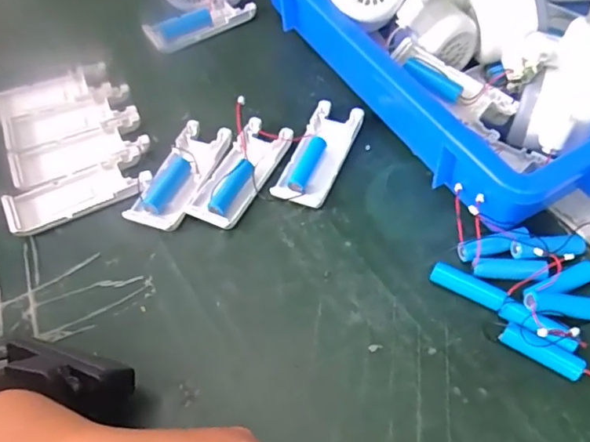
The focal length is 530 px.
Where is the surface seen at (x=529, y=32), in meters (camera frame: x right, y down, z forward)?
(0.184, -0.146, 0.409)

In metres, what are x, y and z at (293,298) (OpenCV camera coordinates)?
(-0.001, 0.054, 0.361)

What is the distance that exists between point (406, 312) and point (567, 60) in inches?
9.14

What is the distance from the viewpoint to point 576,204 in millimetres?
379

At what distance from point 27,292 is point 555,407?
1.165ft

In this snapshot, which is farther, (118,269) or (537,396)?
(118,269)

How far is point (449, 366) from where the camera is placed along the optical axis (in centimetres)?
32.4

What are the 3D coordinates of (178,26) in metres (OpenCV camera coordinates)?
(-0.109, -0.184, 0.528)

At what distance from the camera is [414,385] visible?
320 mm

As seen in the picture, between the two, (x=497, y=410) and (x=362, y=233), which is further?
(x=362, y=233)

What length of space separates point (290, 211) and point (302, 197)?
1.5 cm

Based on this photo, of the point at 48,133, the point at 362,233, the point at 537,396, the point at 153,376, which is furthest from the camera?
the point at 48,133

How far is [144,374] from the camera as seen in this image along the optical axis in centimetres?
33.6

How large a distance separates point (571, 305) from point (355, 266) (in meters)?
0.145

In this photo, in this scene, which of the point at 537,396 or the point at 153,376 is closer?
the point at 537,396

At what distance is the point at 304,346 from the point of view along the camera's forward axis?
0.339 metres

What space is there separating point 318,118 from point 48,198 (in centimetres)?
22.0

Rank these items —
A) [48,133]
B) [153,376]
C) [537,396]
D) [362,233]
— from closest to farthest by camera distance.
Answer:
[537,396] → [153,376] → [362,233] → [48,133]

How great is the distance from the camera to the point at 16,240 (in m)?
0.406

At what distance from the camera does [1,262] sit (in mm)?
399

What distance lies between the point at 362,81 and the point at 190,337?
24.9 centimetres

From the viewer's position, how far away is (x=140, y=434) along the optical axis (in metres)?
0.238

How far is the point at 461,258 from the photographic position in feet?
1.181
